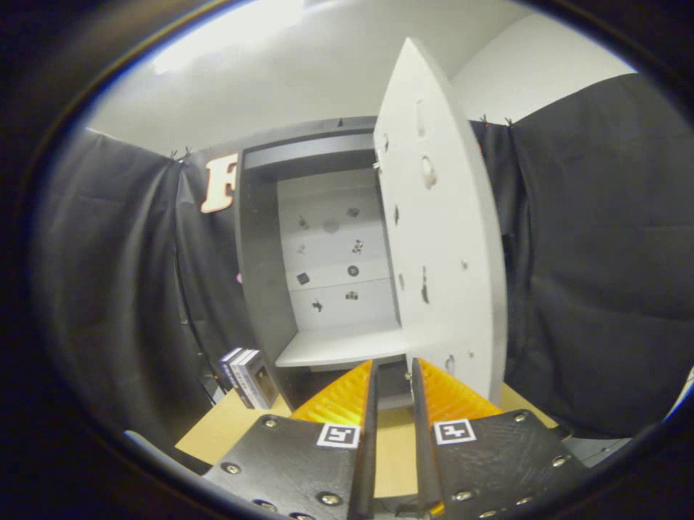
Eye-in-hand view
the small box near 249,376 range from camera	26.4 inches
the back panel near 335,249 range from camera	31.6 inches
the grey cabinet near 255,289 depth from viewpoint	21.0 inches
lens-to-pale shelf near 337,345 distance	23.7 inches
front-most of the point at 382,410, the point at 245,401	The point at 382,410
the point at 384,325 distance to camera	28.4 inches
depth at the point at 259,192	24.8 inches
